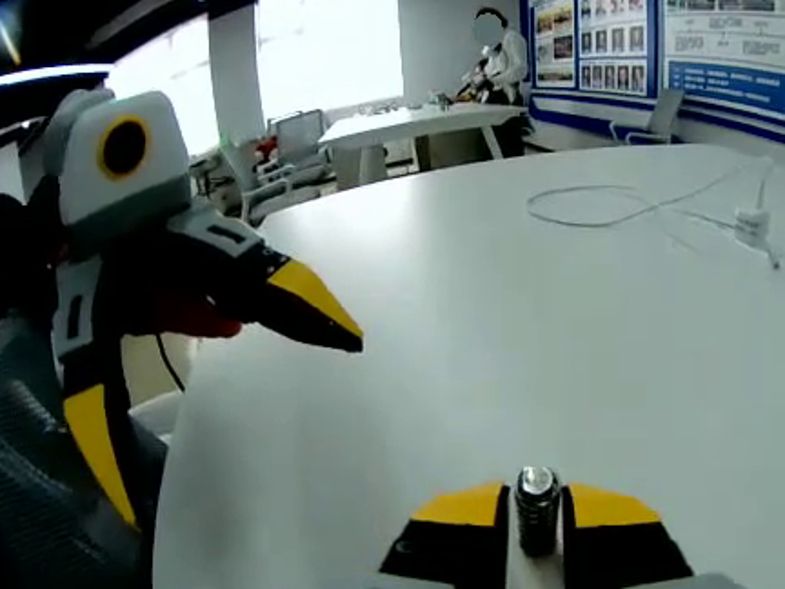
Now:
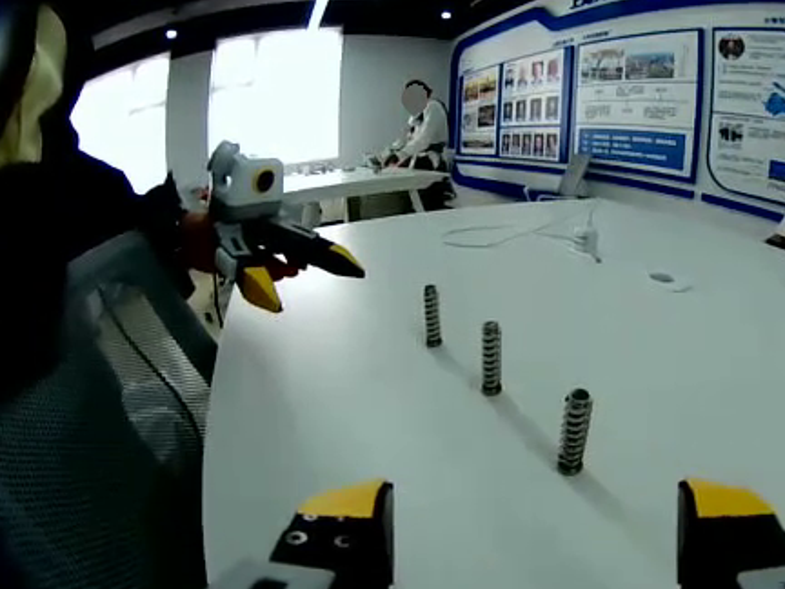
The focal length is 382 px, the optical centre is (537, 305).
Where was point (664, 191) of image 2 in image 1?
[766, 137]
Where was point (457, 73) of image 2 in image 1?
[526, 5]
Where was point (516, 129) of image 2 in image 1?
[597, 61]
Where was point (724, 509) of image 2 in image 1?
on the gripper
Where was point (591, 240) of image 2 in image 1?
[762, 229]
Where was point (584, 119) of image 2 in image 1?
[673, 51]
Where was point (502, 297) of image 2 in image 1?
[662, 373]
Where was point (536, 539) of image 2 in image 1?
out of view
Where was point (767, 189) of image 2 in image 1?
out of view
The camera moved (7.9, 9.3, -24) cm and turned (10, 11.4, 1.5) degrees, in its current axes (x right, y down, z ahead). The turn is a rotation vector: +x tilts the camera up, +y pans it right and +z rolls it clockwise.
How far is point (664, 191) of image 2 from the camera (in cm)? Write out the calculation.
Same point in image 1: (766, 137)
Lens distortion: too large to triangulate
Depth ≈ 246.7 cm
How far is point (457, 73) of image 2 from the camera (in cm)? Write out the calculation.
Same point in image 1: (526, 5)
Lens distortion: too large to triangulate
Depth ≈ 429.9 cm
